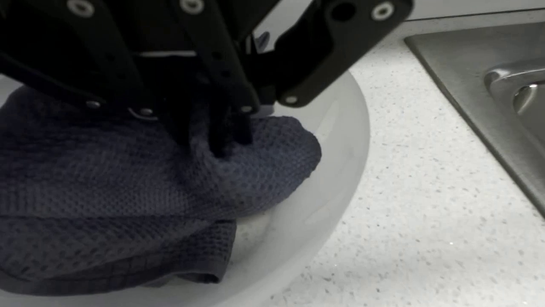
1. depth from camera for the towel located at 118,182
14.8 cm
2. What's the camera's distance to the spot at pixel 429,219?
20.3 cm
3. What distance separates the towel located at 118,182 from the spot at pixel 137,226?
2.3 cm
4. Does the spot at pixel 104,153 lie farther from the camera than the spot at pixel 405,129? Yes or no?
no
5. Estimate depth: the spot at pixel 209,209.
15.7 cm
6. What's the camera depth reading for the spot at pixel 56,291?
14.9 cm
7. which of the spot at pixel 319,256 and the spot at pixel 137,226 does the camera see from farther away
the spot at pixel 319,256
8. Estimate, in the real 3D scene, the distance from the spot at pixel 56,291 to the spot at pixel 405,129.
25.7 cm
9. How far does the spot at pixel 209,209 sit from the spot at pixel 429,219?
14.3 cm
